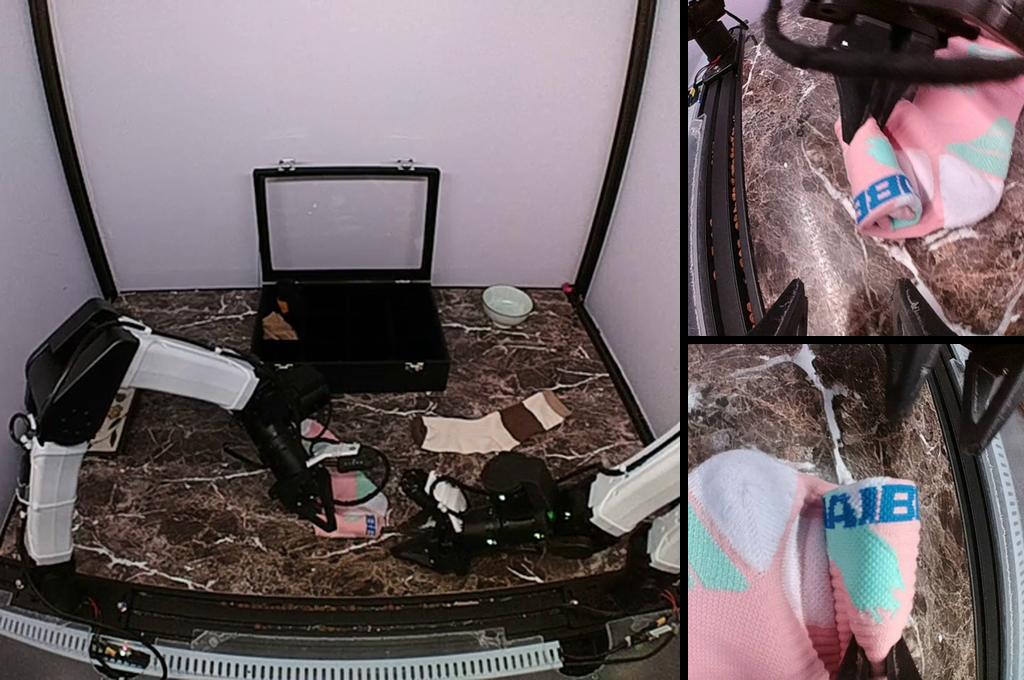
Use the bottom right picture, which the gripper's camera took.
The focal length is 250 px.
The spot at 896,484 or the spot at 873,402, farther from camera? Return JSON.
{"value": "spot at 873,402"}
I want to know how far the pink sock at 742,625 is from the camera. In inches, please. Return JSON.
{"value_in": 2.6}
Is the spot at 917,446 in front of the spot at 701,454, as seen from the camera? Return JSON.
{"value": false}
What's the range from the camera to the spot at 870,442 in inches? Return JSON.
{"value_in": 5.2}
Give the 3D distance separating the pink sock at 742,625 and the spot at 865,611. In inches, please. Return JSON.
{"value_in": 1.6}
